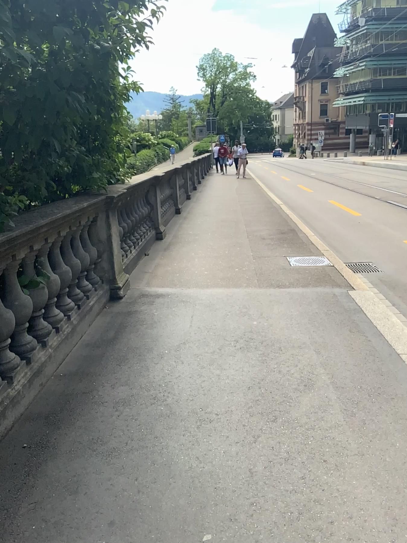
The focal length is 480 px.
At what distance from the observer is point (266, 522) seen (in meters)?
1.98

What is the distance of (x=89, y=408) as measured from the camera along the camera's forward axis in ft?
9.19

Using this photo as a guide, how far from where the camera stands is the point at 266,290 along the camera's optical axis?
491 cm

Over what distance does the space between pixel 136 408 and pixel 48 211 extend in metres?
1.42

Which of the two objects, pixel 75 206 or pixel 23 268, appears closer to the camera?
pixel 23 268

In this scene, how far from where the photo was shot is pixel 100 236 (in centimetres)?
446

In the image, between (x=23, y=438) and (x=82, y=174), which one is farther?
(x=82, y=174)

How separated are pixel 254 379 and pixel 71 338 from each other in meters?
1.40

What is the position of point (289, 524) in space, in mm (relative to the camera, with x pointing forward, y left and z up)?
(1964, -344, -1015)

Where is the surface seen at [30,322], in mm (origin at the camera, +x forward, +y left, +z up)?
(3002, 1074, -316)

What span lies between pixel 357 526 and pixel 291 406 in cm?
91

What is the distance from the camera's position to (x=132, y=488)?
7.12ft

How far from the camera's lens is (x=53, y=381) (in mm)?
3078

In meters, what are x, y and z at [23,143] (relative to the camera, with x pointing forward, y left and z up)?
(2.81, 1.06, 0.75)

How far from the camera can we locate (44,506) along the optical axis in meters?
2.07

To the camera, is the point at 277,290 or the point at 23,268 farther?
the point at 277,290

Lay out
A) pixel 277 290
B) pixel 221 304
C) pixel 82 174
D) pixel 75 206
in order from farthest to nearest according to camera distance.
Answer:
1. pixel 277 290
2. pixel 221 304
3. pixel 82 174
4. pixel 75 206

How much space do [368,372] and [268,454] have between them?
3.71ft

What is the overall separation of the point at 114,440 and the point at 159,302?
2.20 metres

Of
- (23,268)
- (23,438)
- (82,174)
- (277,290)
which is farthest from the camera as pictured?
(277,290)

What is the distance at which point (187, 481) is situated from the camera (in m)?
2.21

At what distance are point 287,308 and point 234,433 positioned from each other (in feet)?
6.62

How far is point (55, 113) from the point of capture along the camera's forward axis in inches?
111
